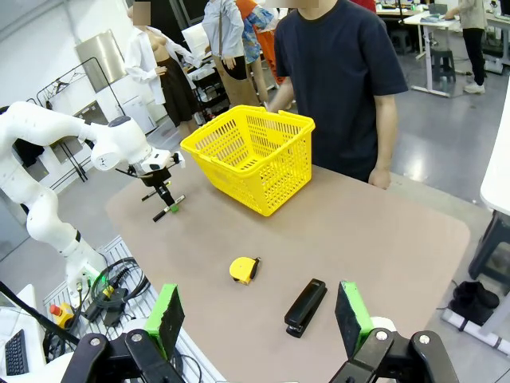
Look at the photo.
Give your best guess for how wide the yellow tape measure at pixel (243, 270) is. Use a full sentence. A grasp on the yellow tape measure at pixel (243, 270) requires a jaw opening of about 6.3 centimetres.
From where the camera stands, is the yellow tape measure at pixel (243, 270) or the black stapler at pixel (307, 307) closer? Use a full sentence. In the comparison between the yellow tape measure at pixel (243, 270) and the black stapler at pixel (307, 307), the closer to the camera is the black stapler.
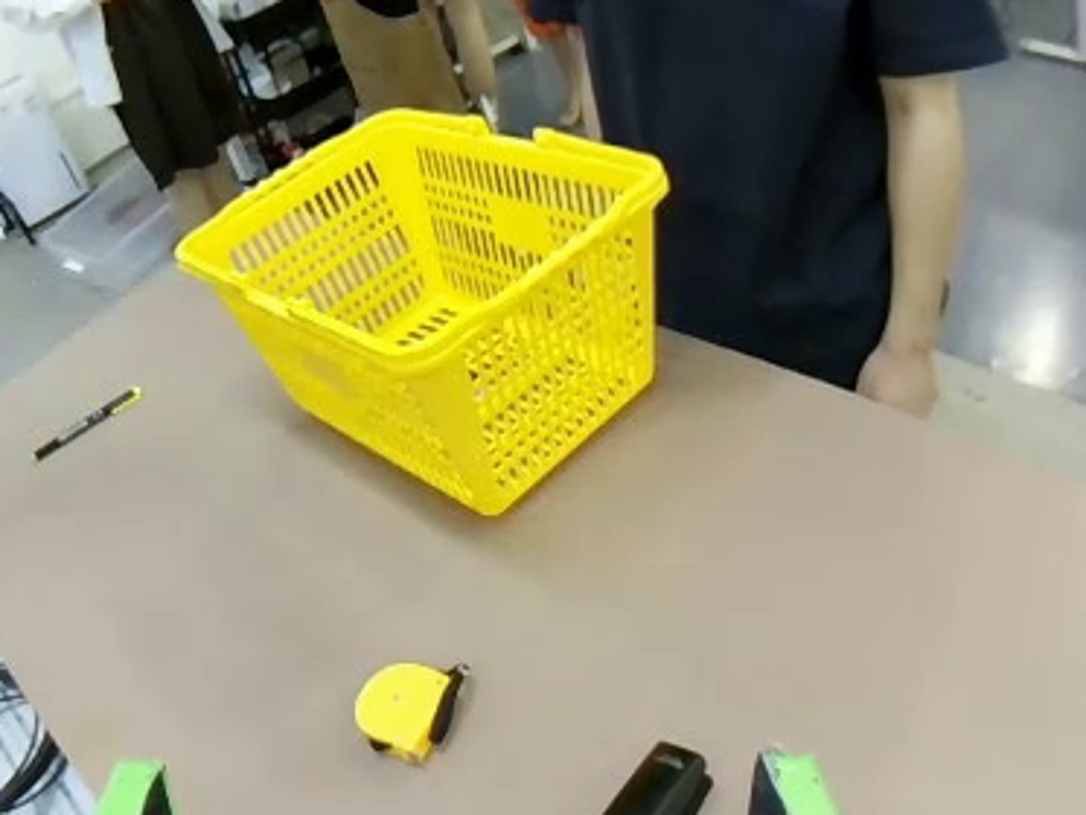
Give your best guess for how wide the tape measure at pixel (406, 711) is. Use a full sentence. A grasp on the tape measure at pixel (406, 711) requires a jaw opening of about 6.4 centimetres.
